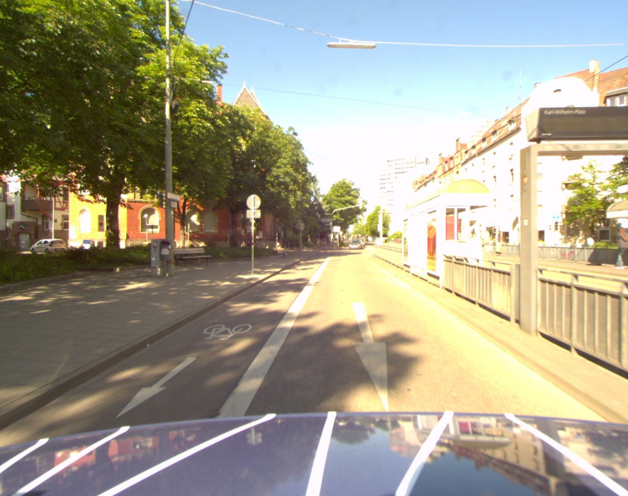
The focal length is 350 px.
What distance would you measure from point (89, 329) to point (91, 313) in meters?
1.31

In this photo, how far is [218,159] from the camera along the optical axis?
69.1ft

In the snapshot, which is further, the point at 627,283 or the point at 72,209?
the point at 72,209

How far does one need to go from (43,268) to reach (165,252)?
3.40 metres

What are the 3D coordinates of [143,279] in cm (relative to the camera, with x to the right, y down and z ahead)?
(-592, 110, 1250)

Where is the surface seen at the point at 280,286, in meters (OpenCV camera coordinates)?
(-1.13, 1.32, 12.09)

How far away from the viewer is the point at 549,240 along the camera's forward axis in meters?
39.5

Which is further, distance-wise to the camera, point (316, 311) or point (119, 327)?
point (316, 311)

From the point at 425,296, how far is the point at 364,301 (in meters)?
1.61

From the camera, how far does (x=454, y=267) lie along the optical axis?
7978 mm

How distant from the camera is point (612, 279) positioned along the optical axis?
491 inches

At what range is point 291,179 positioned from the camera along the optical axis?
2449cm

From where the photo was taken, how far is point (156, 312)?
7609 mm

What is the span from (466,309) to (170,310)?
635 cm

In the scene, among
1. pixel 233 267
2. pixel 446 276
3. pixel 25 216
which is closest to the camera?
pixel 446 276

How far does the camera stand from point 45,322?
6.48 meters

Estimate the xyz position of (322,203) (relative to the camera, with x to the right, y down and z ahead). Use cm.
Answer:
(177, -786, 6079)

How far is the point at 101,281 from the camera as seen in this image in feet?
38.7

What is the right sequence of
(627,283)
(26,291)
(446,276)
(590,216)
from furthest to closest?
1. (590,216)
2. (627,283)
3. (26,291)
4. (446,276)

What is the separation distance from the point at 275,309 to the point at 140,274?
811 centimetres

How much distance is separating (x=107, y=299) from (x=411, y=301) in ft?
24.6

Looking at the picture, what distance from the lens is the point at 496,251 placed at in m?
26.5

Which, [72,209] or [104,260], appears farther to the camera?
[72,209]
